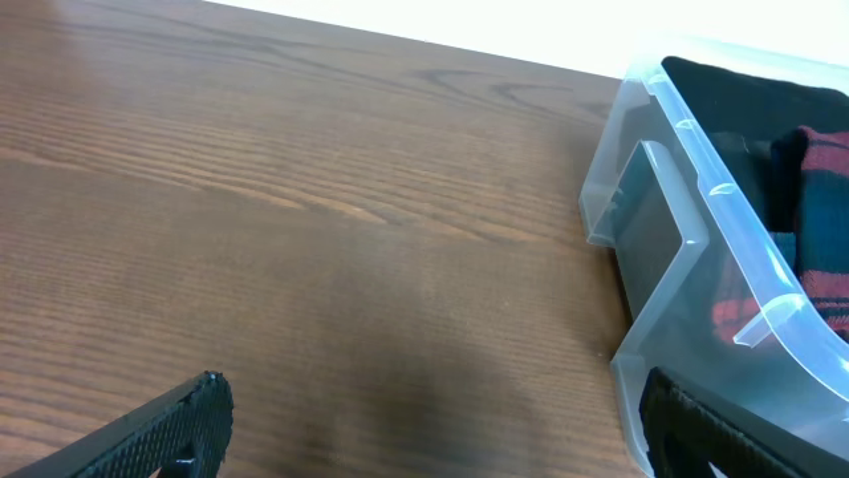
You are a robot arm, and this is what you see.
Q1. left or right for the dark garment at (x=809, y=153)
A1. right

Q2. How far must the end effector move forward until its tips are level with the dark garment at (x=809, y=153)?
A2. 12.9cm

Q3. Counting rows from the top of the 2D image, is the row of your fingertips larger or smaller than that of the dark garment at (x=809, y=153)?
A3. larger

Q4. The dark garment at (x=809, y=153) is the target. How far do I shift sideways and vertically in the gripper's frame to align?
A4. 18.2cm to the right / 2.0cm up

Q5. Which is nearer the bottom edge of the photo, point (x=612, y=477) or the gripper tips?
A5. point (x=612, y=477)

